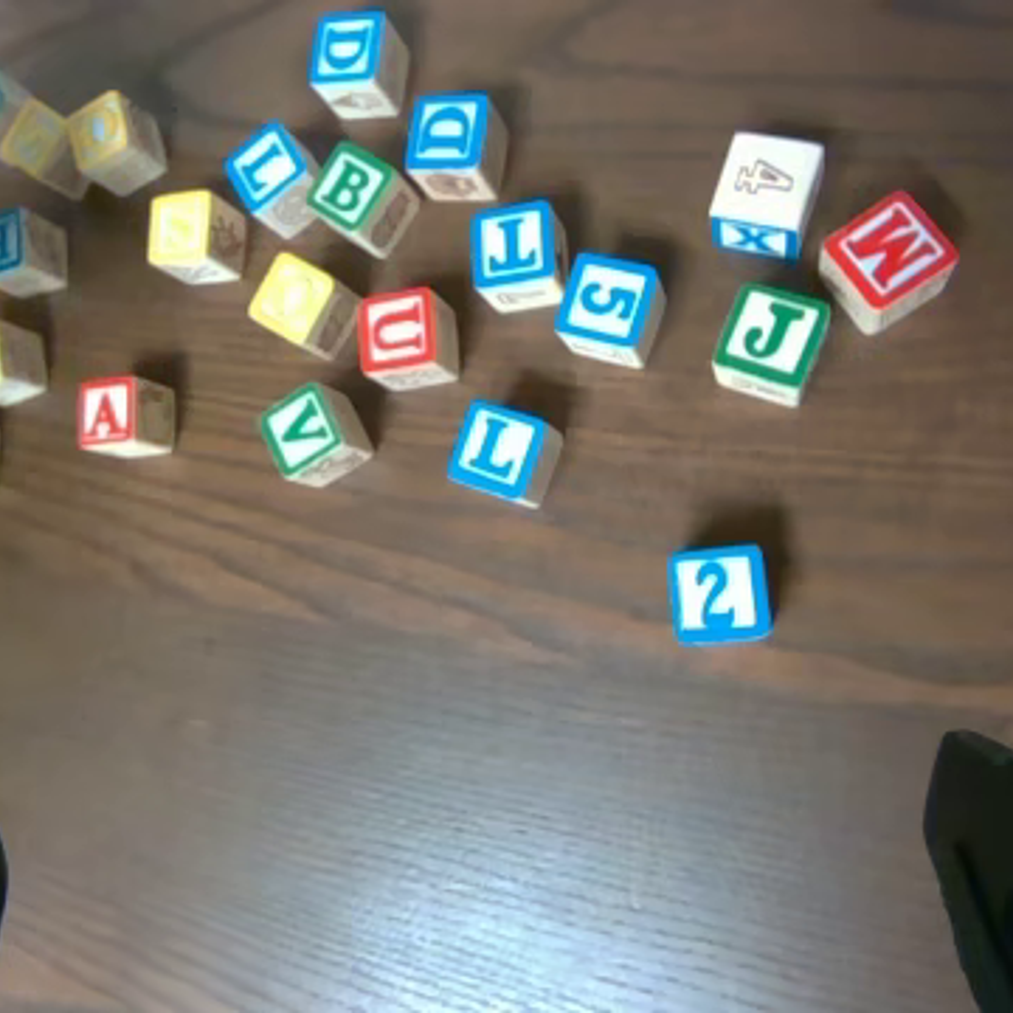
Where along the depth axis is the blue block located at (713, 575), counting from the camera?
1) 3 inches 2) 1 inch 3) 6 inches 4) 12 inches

4)

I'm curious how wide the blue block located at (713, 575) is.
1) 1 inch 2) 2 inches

1)

